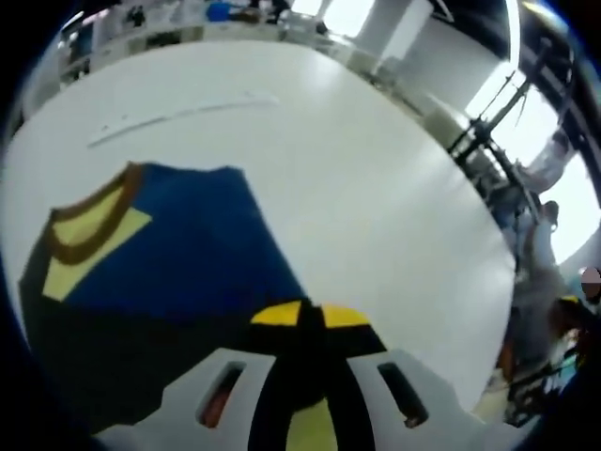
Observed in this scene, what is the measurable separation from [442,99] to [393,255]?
4.58 metres

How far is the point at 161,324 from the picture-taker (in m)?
0.09

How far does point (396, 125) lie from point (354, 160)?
0.24 m

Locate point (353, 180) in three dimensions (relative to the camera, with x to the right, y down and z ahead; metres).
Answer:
(0.053, -0.046, 0.225)

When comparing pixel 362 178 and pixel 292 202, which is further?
pixel 362 178

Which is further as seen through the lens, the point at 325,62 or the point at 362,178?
the point at 325,62

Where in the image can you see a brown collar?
(94, 221)

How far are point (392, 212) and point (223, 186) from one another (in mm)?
183

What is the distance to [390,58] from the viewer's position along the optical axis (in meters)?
2.45

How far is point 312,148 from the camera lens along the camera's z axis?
0.23 m

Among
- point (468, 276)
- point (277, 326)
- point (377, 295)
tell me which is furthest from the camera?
point (468, 276)

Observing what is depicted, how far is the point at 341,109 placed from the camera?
1.076ft

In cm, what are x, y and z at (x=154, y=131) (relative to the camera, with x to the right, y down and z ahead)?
(-18.5, -10.8, 17.0)

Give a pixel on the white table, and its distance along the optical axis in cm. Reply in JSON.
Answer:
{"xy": [357, 169], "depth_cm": 23.8}

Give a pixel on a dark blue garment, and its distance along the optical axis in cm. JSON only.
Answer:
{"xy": [188, 254], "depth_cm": 12.1}

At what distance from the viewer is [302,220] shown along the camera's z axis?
17.4cm

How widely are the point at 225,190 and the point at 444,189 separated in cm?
36.2

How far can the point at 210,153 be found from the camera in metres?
0.18

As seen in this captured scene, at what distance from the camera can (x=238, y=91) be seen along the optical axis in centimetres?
26.1

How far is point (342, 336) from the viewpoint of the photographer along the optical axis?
0.234 feet
